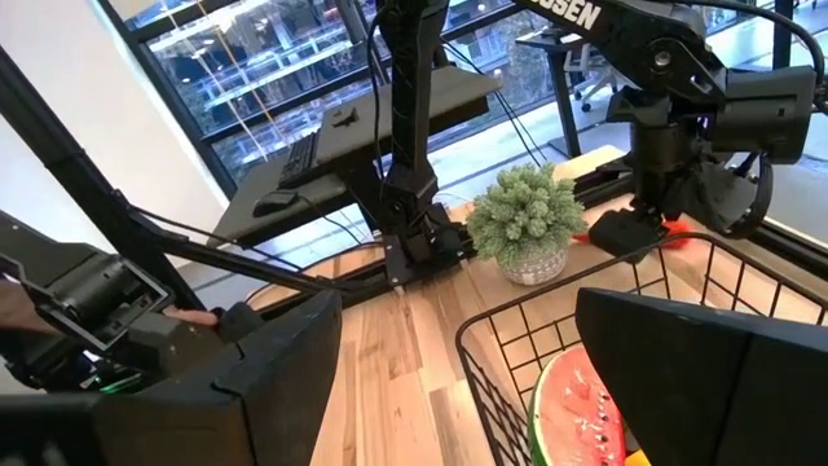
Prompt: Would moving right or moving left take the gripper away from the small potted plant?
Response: left

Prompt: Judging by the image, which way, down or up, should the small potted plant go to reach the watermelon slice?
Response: down

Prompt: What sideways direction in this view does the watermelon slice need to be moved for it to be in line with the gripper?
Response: left

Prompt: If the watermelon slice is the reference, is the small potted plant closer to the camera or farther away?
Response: farther

